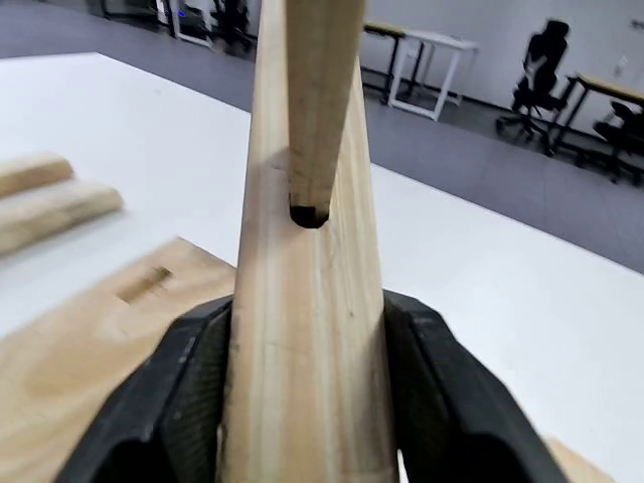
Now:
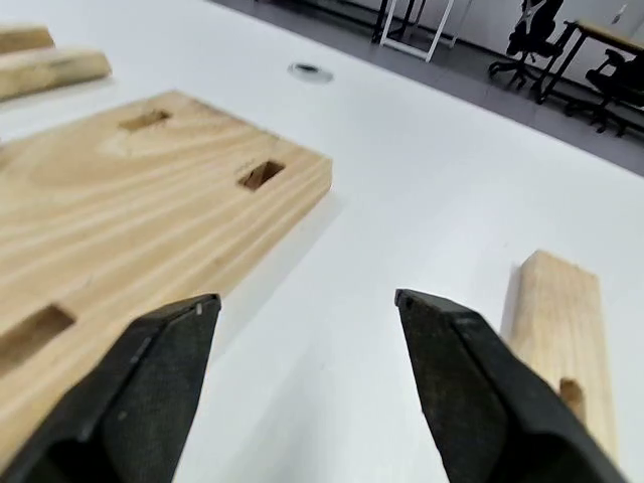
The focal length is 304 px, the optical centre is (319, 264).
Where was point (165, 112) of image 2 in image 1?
[167, 269]
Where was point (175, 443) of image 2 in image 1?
on the gripper
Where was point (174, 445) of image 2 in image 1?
on the gripper
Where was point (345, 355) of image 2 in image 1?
out of view
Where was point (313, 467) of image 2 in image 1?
out of view
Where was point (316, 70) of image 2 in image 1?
hidden
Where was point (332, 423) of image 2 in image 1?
out of view
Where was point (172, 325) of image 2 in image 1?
on the gripper
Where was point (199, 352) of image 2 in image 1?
on the gripper
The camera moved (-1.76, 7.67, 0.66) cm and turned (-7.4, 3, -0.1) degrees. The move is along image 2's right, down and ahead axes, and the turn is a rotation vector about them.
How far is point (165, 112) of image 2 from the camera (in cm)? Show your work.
Match in image 1: (167, 269)
Lens distortion: small
Corrected for the turn = (167, 269) rotated by (7.4, -3, 0.1) degrees = (145, 229)
Disparity in y = 229 - 112 = 117 px
Pixels from centre = 229 - 264 = -35 px
Depth = (focal length × move down - pixels from centre × move ahead) / disparity = (304 × 7.67 - (-35) × 0.66) / 117 = (2331.68 - (-23.1)) / 117 = 2354.78 / 117 = 20.1 cm
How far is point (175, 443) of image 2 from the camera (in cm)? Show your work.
Match in image 1: it moves with the camera, so can't triangulate
Estimated depth ≈ 7.2 cm
